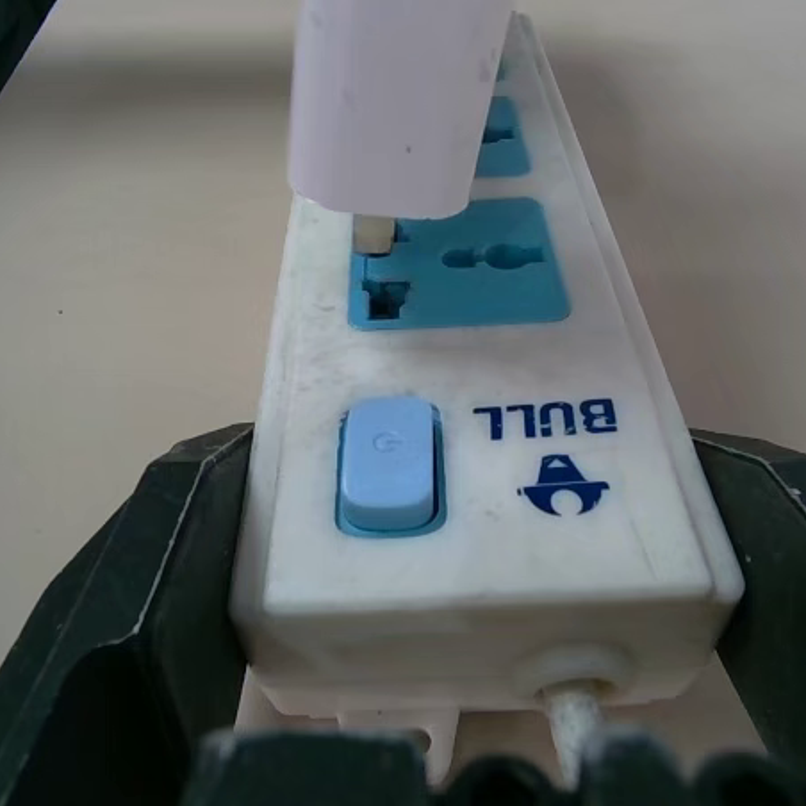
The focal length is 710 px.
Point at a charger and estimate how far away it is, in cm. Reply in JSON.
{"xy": [400, 79], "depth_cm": 7.4}
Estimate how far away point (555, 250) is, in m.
0.108
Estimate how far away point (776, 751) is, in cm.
7.0
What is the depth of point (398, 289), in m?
0.104
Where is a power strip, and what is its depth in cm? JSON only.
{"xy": [560, 491], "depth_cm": 7.8}
